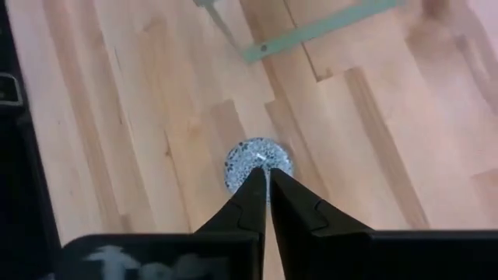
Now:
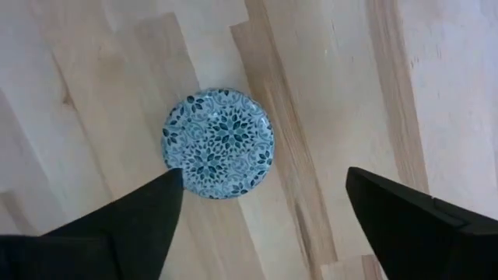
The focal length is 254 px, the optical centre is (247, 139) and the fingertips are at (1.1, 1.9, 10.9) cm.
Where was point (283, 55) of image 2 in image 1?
[298, 118]
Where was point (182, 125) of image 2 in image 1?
[236, 159]
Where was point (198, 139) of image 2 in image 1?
[245, 167]
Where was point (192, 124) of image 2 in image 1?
[241, 158]
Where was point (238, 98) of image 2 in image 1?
[268, 142]
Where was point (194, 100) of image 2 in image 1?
[243, 144]
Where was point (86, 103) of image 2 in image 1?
[179, 154]
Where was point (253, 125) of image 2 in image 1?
[277, 157]
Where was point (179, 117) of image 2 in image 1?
[234, 154]
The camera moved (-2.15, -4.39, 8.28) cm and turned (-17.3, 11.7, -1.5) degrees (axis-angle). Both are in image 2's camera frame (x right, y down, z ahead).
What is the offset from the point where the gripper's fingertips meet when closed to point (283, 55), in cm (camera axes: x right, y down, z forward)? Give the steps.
Same point in image 1: (298, 118)
Lens distortion: small
Without the rotation = (298, 118) rotated by (17.3, -11.7, 1.5) degrees = (248, 38)
Parallax in x = 248 - 283 = -35 px
Pixels from centre = 248 - 247 = 1 px
Depth = (focal length * move right - pixels from centre * move ahead) / parallax = (254 * (-2.15) - 1 * 8.28) / (-35) = (-546.1 - 8.28) / (-35) = -554.38 / (-35) = 15.8 cm
Right of the camera = (x - centre x) * depth / focal length = (283 - 247) * 15.8 / 254 = 2.2 cm
Down from the camera = (y - centre y) * depth / focal length = (55 - 139) * 15.8 / 254 = -5.2 cm
From the fingertips = (right, down, depth) - fingertips = (2.2, -5.2, 15.8) - (1.1, 1.9, 10.9) = (1.1, -7.1, 4.9) cm
Between the fingers? no
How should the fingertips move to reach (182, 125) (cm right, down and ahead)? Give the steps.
Same point in image 1: (236, 159)
Lens distortion: small
Without the rotation = (236, 159) rotated by (17.3, -11.7, 1.5) degrees = (182, 79)
Parallax in y = 79 - 125 = -46 px
Pixels from centre = 79 - 139 = -60 px
Depth = (focal length * move down - pixels from centre * move ahead) / parallax = (254 * (-4.39) - (-60) * 8.28) / (-46) = (-1115.06 - (-496.8)) / (-46) = -618.26 / (-46) = 13.4 cm
Right of the camera = (x - centre x) * depth / focal length = (182 - 247) * 13.4 / 254 = -3.4 cm
Down from the camera = (y - centre y) * depth / focal length = (125 - 139) * 13.4 / 254 = -0.7 cm
From the fingertips = (right, down, depth) - fingertips = (-3.4, -0.7, 13.4) - (1.1, 1.9, 10.9) = (-4.5, -2.6, 2.5) cm
Between the fingers? no
